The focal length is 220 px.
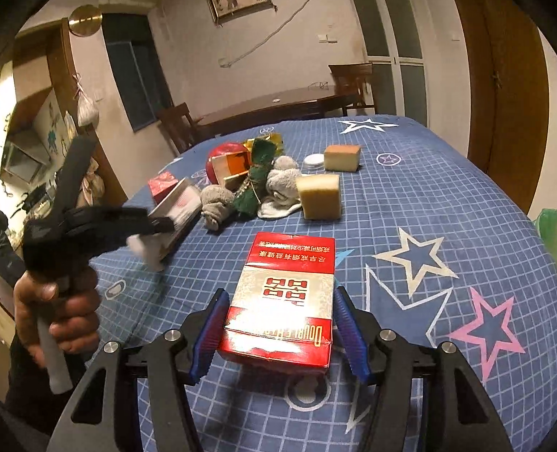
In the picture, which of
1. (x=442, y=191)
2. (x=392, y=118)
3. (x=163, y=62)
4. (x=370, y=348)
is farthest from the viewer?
(x=163, y=62)

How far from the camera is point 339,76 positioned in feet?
5.543

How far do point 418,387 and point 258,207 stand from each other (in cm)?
23.8

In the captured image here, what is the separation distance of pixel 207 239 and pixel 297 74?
7.150ft

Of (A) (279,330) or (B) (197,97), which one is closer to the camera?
(A) (279,330)

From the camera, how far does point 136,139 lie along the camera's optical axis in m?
1.401

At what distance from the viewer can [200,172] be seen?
0.465m

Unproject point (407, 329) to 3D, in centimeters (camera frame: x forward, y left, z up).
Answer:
(11.5, -8.4, -6.6)

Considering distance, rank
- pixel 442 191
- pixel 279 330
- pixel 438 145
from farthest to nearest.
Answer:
1. pixel 438 145
2. pixel 442 191
3. pixel 279 330

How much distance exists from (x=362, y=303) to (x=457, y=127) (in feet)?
7.879

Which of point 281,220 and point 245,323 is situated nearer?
point 245,323

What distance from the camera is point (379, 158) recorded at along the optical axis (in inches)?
12.39

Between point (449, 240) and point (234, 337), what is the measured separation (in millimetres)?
192

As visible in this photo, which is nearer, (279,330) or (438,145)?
(279,330)

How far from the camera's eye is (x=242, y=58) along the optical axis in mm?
1751

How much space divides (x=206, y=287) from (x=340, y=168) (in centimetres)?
23.8

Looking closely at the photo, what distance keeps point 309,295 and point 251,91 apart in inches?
92.97

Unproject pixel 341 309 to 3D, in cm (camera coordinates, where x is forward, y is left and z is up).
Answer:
(10.0, -3.1, -4.1)

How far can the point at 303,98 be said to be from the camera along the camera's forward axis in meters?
1.096

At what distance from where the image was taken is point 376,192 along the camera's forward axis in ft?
0.803

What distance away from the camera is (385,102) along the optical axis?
6.180 ft

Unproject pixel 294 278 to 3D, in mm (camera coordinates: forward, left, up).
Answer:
(124, -9, -30)

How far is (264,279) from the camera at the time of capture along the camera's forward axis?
0.125m
